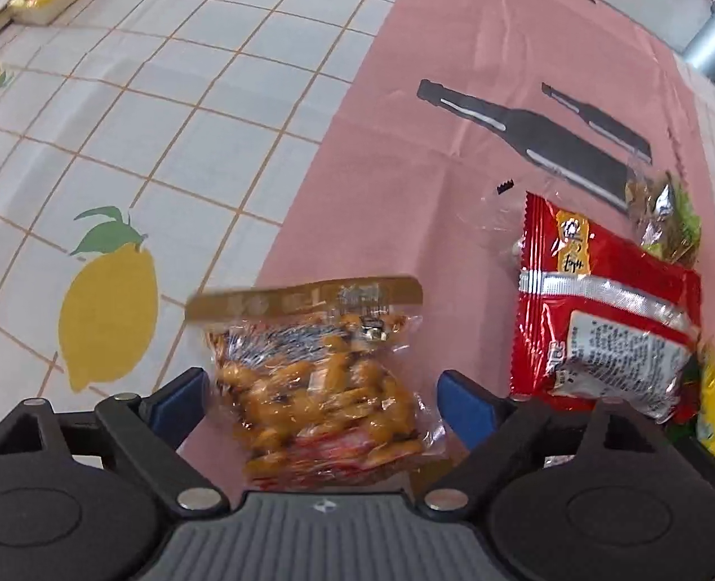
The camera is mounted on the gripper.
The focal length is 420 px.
[request] I'd like the distance from the camera to point column 489, row 85. Answer in a sentence.
[reply] In camera coordinates, point column 489, row 85 has a depth of 8.9 inches.
[request] Can you tell how far point column 260, row 127 is from the camera? Answer in a sentence.
[reply] The scene depth at point column 260, row 127 is 7.5 inches.
[request] Given point column 189, row 331 and point column 531, row 440, return the one closer to the camera. Answer in a sentence.
[reply] Between point column 531, row 440 and point column 189, row 331, the nearer to the camera turns out to be point column 531, row 440.
[request] hey which is further back, point column 240, row 200 or point column 532, row 296
Answer in a sentence.
[reply] Of point column 240, row 200 and point column 532, row 296, the one with the larger depth is point column 240, row 200.
[request] camera to point column 444, row 234 distance pls
Answer in a sentence.
[reply] From the look of it, point column 444, row 234 is 7.4 inches from the camera.
[request] What's the straight distance from point column 260, row 127 over to point column 531, row 440? Answer in a sentence.
[reply] Point column 260, row 127 and point column 531, row 440 sit about 7.0 inches from each other.
